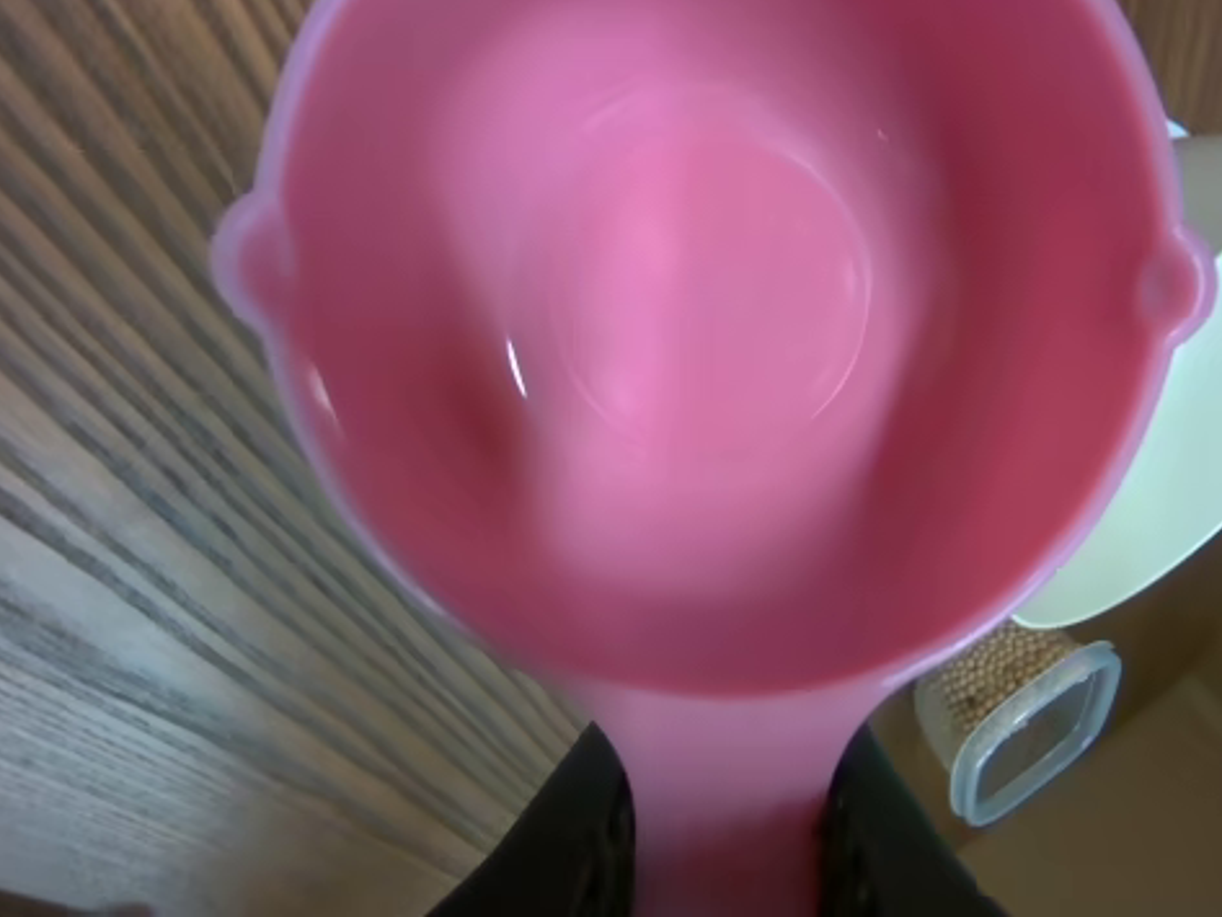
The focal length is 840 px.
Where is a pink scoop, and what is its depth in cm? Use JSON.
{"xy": [706, 324], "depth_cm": 9.6}
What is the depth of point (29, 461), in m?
0.184
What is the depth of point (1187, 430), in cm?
32.1
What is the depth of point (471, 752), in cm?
33.2
